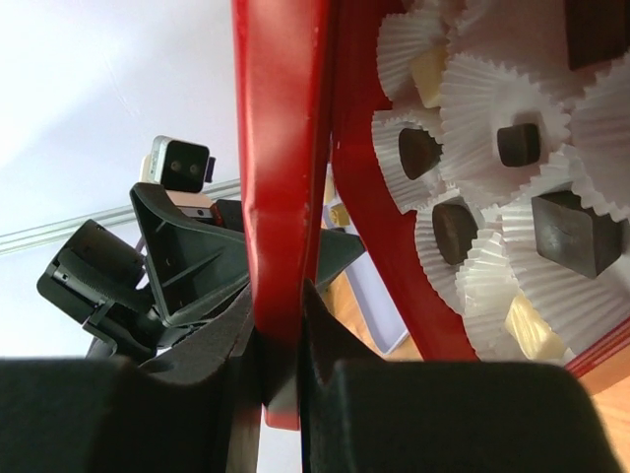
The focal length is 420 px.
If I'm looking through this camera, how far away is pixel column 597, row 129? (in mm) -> 130 mm.
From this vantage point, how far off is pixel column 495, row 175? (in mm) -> 195 mm.
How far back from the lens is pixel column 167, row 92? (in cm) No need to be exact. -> 66 cm.
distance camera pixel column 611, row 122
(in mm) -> 126 mm.
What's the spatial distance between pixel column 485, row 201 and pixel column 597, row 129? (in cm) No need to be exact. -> 7 cm.
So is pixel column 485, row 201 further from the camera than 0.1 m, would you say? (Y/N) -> Y.
